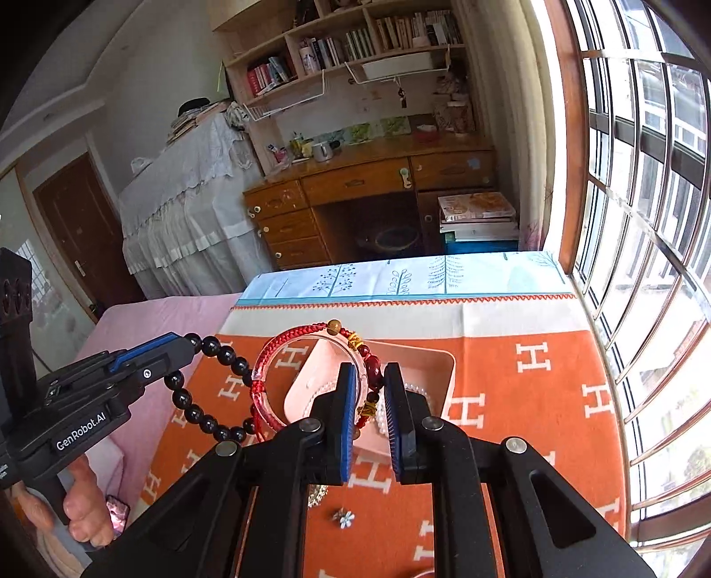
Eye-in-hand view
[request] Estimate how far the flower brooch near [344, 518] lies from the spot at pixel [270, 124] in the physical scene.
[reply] 181.3 centimetres
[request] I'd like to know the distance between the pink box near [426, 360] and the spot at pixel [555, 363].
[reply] Roughly 17.3 centimetres.
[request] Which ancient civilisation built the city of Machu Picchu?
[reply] The Inca
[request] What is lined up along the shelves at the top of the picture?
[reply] Books
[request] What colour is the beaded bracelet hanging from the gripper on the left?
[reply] The beaded bracelet on the left is black.
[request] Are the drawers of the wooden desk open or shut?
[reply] Shut
